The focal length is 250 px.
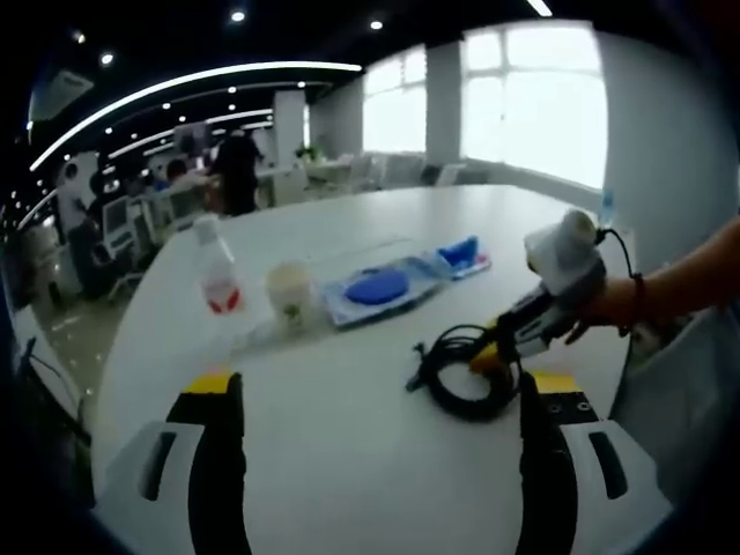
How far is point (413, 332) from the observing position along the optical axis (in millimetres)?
325

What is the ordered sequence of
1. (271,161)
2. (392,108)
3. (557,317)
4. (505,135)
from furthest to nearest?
(271,161), (392,108), (505,135), (557,317)

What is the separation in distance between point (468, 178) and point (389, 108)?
197.9 cm

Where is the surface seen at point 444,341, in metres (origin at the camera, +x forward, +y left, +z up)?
(0.284, -0.079, -0.086)

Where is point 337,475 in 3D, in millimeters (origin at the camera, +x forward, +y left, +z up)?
(154, 37, -176)

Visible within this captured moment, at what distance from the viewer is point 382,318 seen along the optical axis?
351mm

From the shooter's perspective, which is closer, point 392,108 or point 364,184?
point 364,184

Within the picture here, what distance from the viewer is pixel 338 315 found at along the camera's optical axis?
34.2 cm

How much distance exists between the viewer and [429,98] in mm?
2669

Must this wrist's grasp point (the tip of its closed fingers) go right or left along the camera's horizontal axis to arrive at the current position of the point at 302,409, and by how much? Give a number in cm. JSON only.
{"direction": "left", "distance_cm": 7.8}

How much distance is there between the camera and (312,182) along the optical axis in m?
3.359

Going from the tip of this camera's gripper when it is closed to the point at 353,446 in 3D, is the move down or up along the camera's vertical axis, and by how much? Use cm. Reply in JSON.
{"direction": "down", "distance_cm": 11.1}

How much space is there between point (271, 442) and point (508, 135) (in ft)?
9.414

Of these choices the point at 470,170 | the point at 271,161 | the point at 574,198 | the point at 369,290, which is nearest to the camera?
the point at 369,290

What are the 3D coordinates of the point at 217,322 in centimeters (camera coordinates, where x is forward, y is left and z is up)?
(32.6, 26.1, -8.2)

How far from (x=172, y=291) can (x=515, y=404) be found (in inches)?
25.01

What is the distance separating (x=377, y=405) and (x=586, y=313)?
0.755ft

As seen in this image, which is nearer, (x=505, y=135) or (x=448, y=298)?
(x=448, y=298)

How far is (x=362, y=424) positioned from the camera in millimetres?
204

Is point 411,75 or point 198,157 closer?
point 198,157

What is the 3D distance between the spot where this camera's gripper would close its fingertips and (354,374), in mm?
156

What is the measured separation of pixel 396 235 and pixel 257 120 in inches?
249.74

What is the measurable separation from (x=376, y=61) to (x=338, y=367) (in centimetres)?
487.0

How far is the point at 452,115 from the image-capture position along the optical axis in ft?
8.178

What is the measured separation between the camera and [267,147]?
4.988 meters

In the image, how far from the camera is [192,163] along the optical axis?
2.183 meters

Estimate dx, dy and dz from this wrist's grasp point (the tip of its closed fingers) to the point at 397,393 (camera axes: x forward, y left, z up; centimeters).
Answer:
(11.3, -2.1, -8.0)
